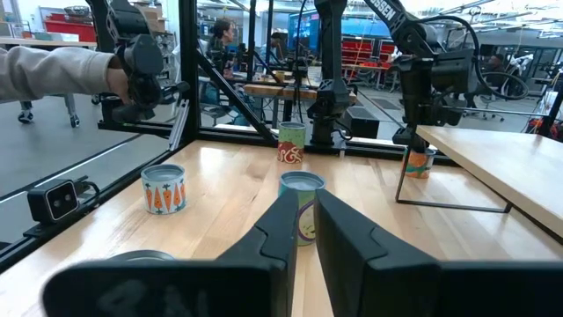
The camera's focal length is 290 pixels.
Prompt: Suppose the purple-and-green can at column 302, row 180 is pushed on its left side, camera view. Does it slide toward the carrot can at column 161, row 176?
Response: no

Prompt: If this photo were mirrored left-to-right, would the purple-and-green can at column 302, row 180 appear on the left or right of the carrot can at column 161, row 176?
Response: left

